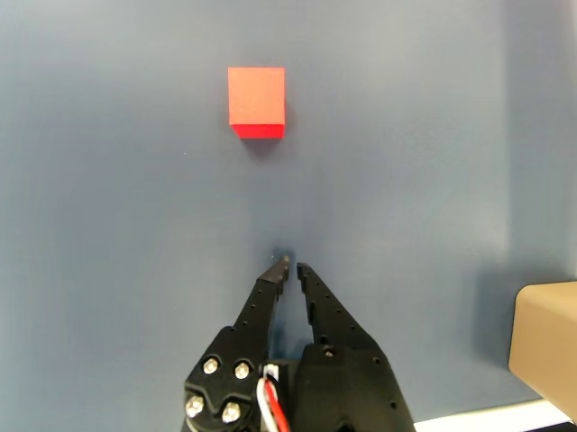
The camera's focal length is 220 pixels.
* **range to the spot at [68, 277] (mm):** 144
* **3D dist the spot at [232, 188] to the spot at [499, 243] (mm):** 186
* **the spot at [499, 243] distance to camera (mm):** 152
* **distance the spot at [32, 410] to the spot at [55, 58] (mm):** 238
